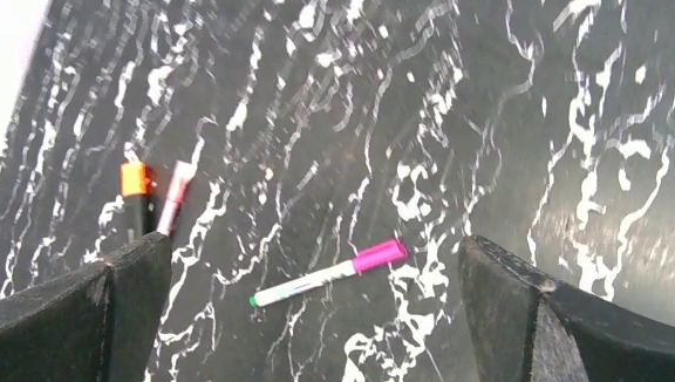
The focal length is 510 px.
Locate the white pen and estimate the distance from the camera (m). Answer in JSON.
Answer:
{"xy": [311, 282], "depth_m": 0.405}

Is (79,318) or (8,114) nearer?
(79,318)

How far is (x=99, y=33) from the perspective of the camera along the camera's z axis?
1.965 ft

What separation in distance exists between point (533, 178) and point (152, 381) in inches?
15.01

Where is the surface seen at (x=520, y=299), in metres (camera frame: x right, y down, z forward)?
(0.035, 0.021, 0.097)

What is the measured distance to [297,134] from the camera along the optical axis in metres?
0.437

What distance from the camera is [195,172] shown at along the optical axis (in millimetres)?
488

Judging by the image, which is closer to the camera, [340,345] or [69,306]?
[69,306]

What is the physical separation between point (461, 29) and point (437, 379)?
253 mm

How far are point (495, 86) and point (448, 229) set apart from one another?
0.107m

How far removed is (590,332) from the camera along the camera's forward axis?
0.240ft

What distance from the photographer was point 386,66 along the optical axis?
1.330 feet

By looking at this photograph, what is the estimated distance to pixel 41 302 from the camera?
0.300ft

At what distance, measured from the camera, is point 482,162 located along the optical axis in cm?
35.6

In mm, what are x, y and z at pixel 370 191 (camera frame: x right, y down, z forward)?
(26, 0, 394)

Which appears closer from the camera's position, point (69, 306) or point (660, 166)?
point (69, 306)

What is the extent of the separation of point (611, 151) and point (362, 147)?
17.6cm

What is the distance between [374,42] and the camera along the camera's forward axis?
16.28 inches
